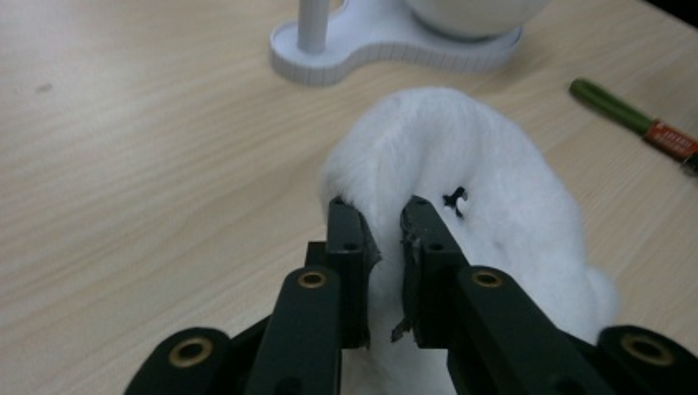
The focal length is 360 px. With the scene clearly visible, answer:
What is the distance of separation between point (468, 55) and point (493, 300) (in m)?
0.26

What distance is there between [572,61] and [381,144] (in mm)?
311

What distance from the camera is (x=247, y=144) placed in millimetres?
207

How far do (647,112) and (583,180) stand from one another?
130mm

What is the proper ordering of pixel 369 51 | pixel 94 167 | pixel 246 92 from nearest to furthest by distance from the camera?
1. pixel 94 167
2. pixel 246 92
3. pixel 369 51

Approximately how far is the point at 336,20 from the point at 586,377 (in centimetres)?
28.0

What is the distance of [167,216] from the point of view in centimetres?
17.2

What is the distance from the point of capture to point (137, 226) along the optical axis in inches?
6.55

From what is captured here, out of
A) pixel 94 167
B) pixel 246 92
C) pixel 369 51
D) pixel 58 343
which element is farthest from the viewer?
pixel 369 51

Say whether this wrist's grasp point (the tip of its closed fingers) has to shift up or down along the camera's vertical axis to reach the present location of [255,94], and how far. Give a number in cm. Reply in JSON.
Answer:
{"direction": "up", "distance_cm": 7.4}

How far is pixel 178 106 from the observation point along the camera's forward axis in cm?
21.4

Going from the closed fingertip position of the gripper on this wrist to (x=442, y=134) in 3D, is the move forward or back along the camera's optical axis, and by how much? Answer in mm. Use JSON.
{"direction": "forward", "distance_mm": 28}

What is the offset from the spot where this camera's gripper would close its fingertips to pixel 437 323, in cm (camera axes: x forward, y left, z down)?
(-3.4, -1.0, 2.0)

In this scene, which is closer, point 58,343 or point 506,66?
point 58,343

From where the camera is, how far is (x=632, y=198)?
9.36 inches

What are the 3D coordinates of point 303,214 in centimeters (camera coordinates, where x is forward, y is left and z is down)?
(18.6, 2.3, 0.9)

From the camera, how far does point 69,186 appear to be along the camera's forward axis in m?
0.17

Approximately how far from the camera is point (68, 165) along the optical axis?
17.9 cm

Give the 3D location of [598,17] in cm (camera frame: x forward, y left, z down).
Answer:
(39.7, -28.0, -20.2)

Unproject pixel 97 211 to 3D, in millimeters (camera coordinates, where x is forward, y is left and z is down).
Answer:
(167, 118, 7)

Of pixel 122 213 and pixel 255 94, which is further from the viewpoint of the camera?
pixel 255 94

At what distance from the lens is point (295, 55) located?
9.46 inches

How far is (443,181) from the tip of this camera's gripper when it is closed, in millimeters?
50

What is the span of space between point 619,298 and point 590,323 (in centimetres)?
5.2

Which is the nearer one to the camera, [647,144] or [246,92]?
[246,92]

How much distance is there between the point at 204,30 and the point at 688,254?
0.35 meters

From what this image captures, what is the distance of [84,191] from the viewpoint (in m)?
0.17
